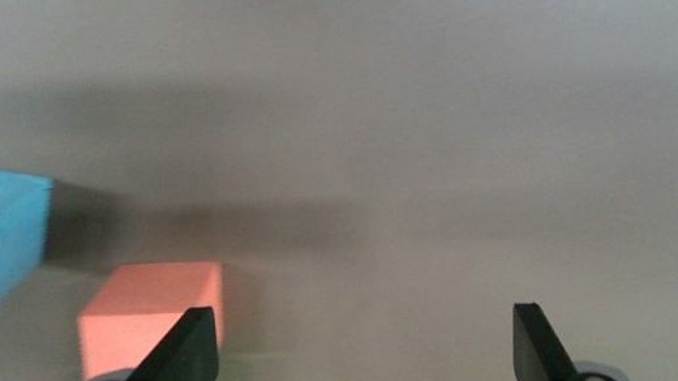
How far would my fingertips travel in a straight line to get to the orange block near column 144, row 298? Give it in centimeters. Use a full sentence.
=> The Euclidean distance from the gripper fingertips to the orange block near column 144, row 298 is 18.6 cm.
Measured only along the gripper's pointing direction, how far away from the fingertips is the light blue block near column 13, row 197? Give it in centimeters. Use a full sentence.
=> For the fingertips to be even with the light blue block near column 13, row 197, the arm must advance 11.8 cm.
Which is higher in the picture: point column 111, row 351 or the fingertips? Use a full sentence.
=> The fingertips are higher in the picture.
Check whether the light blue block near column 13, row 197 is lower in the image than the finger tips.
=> No.
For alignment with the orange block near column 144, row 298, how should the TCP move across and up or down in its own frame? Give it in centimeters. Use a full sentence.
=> To center the orange block near column 144, row 298 on the tool axis, the gripper moves 13.5 cm left and 5.2 cm down.
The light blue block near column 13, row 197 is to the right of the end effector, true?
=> no
